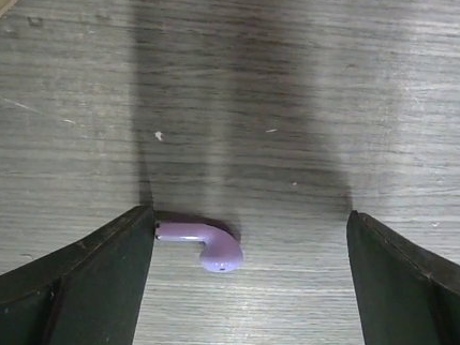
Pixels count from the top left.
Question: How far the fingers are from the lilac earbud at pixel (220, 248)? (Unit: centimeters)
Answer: 1.7

